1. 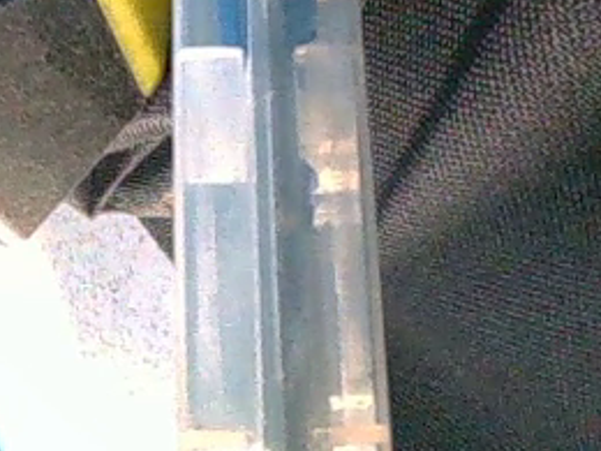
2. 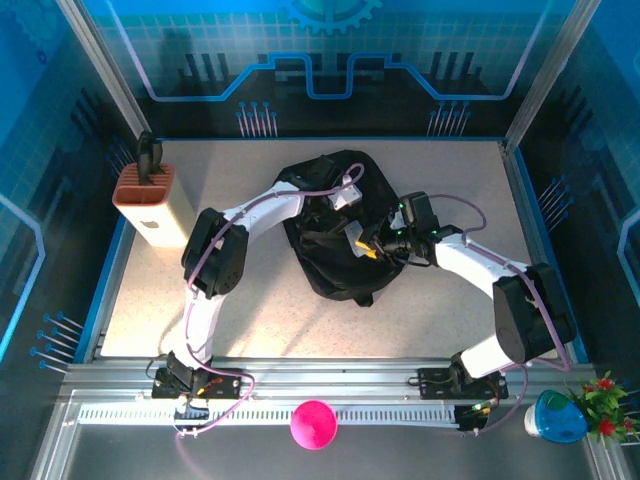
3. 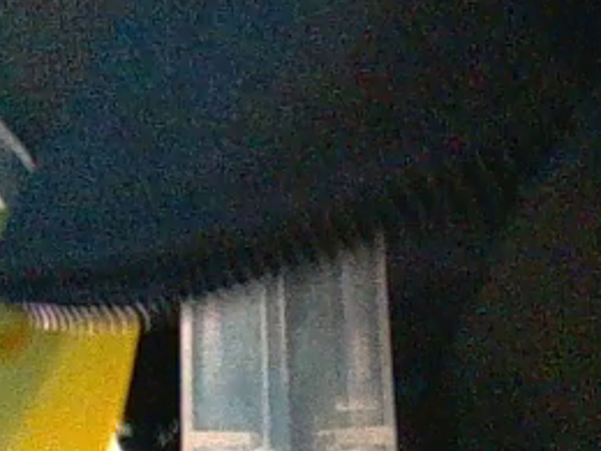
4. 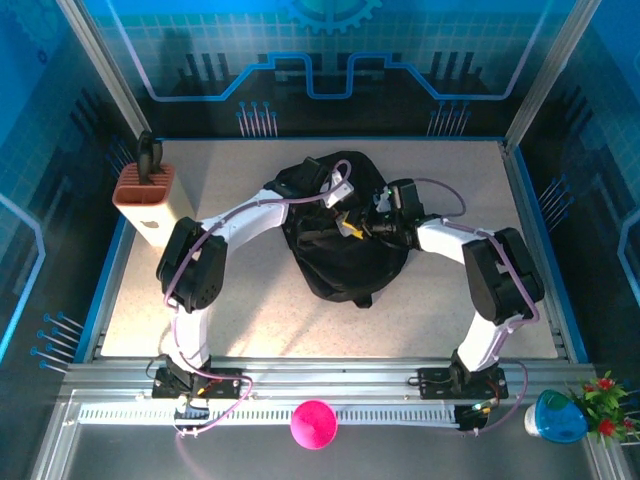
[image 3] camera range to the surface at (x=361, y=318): 7.3 cm
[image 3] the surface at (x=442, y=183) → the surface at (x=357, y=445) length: 2.2 cm
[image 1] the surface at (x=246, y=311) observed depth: 7.5 cm
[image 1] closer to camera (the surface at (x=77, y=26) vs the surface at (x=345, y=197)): the surface at (x=345, y=197)
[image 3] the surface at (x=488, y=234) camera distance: 7.7 cm
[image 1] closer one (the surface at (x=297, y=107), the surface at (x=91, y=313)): the surface at (x=297, y=107)
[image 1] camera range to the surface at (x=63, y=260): 41.7 cm
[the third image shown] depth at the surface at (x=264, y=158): 7.6 cm
